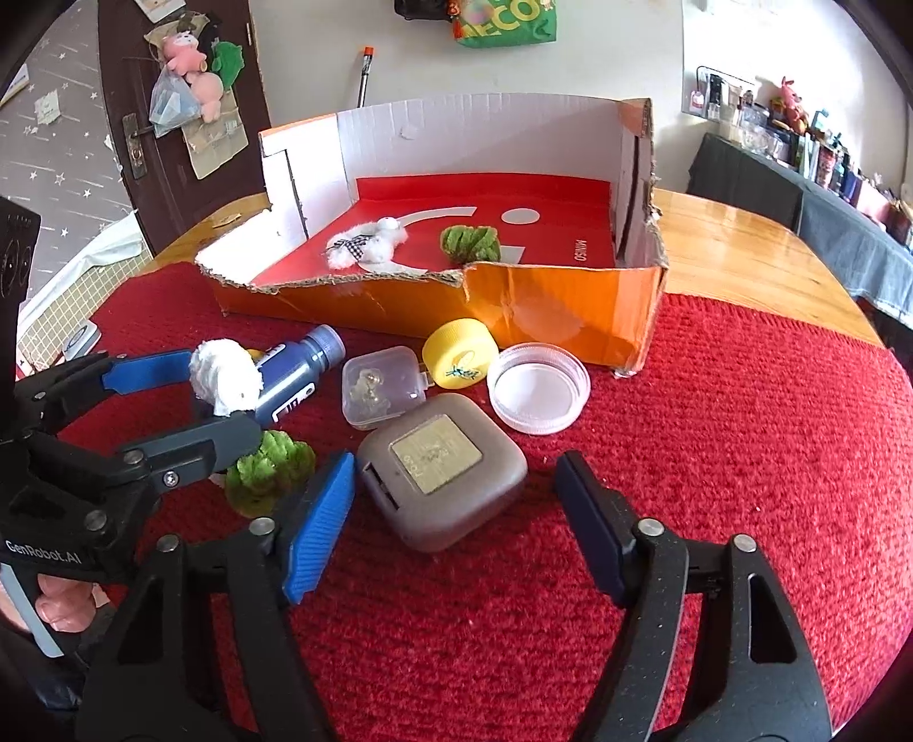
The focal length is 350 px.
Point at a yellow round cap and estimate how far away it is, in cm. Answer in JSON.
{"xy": [461, 355], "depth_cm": 13.5}
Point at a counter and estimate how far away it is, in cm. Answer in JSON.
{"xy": [742, 411], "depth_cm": 12.2}
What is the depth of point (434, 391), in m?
0.15
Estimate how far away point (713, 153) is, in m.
0.75
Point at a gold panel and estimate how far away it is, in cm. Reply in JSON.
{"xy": [443, 470], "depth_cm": 10.4}
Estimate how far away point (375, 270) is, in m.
0.23
